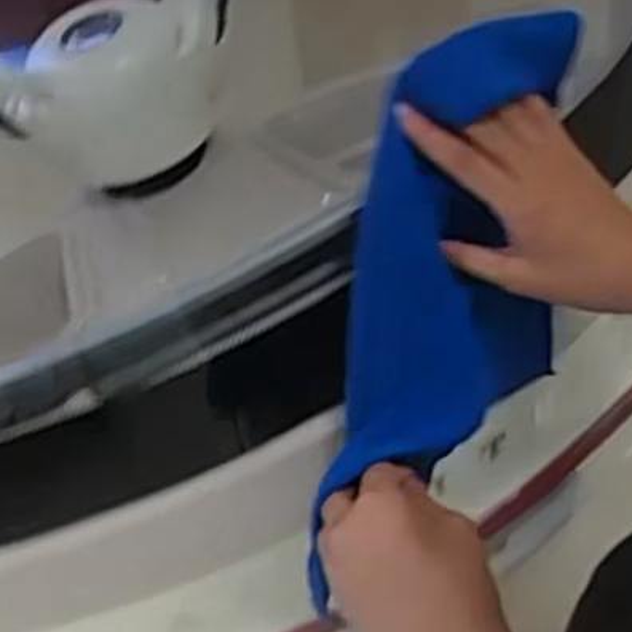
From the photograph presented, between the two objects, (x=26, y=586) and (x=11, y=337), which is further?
(x=11, y=337)

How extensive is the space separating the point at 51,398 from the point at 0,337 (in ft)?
1.046

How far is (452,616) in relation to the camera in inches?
18.92

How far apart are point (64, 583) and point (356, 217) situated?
0.279m

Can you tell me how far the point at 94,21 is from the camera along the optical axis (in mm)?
836

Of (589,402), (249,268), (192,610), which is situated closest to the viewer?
(249,268)

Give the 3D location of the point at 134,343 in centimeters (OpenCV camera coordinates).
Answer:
(-10.2, 1.6, 62.6)

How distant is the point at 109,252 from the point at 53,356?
12.13 inches

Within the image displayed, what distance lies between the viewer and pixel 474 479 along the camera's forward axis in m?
0.762

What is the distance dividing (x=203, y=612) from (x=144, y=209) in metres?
0.344

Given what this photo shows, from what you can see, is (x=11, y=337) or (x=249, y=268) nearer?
(x=249, y=268)

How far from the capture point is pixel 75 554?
0.650 metres

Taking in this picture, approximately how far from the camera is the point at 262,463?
2.135ft

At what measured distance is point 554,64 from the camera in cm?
58.0

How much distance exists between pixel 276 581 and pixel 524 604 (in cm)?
31.9

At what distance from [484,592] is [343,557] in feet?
0.218

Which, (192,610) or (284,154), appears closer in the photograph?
(192,610)

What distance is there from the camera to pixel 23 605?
661 millimetres

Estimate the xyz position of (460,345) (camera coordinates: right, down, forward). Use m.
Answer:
(0.081, 0.017, 0.615)

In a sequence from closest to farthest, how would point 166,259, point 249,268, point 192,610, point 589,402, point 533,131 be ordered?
point 533,131 < point 249,268 < point 192,610 < point 589,402 < point 166,259

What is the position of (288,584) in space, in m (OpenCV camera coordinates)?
(-0.018, 0.175, 0.713)

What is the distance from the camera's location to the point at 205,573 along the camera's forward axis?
2.264 ft

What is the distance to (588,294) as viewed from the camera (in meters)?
0.578
